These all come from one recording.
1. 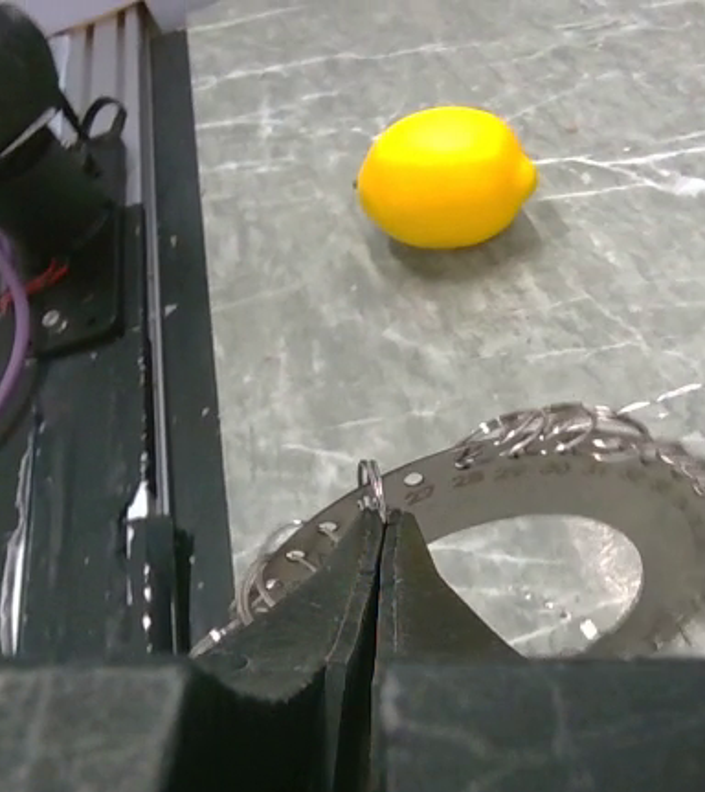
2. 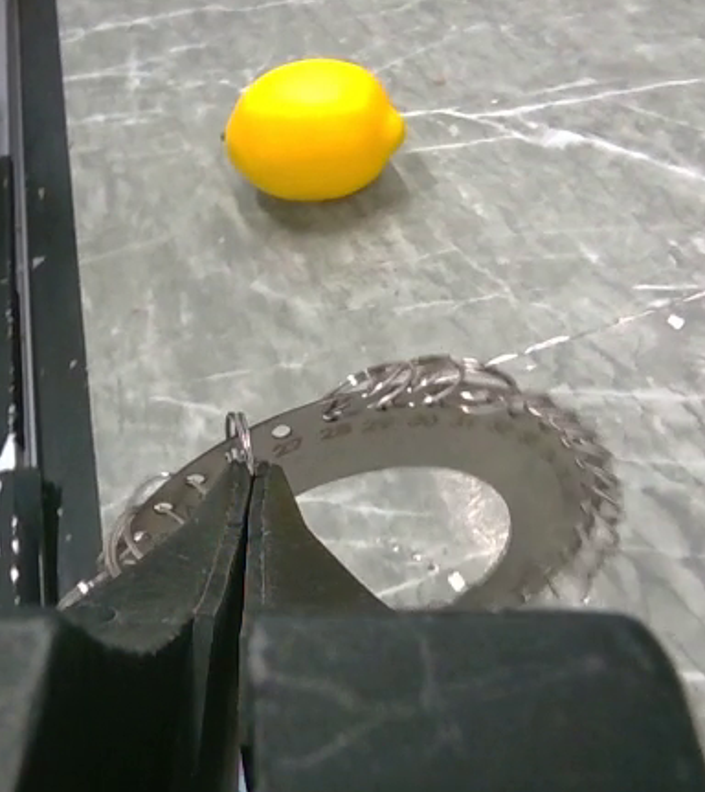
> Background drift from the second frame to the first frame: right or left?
right
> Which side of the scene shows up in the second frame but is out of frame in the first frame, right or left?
right
